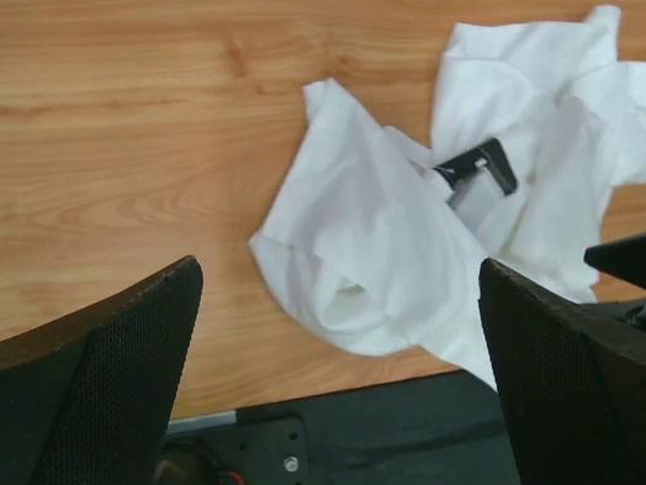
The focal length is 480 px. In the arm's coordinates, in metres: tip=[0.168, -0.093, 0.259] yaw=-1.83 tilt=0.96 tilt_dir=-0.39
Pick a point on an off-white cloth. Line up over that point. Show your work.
Off-white cloth: pixel (363, 251)
Going straight down, the gripper lands at: (284, 258)
Offset right in the image ≈ 0.057 m
Offset up in the image ≈ 0.006 m
Image right, in the arm's axes = (cos(yaw), sin(yaw)) = (cos(-1.83), sin(-1.83)) = (-0.256, -0.967)
Image up, in the arm's axes = (-sin(yaw), cos(yaw)) = (0.967, -0.256)
Move = offset right × image right + offset up × image up = 0.057 × (-0.256, -0.967) + 0.006 × (0.967, -0.256) = (-0.009, -0.057) m
New position = tip + move = (0.168, -0.093) + (-0.009, -0.057) = (0.159, -0.150) m
Distance to move = √((-0.009)² + (-0.057)²) = 0.058 m
Lined up to begin with (within 0.02 m)? 0.058 ≥ 0.02, so no
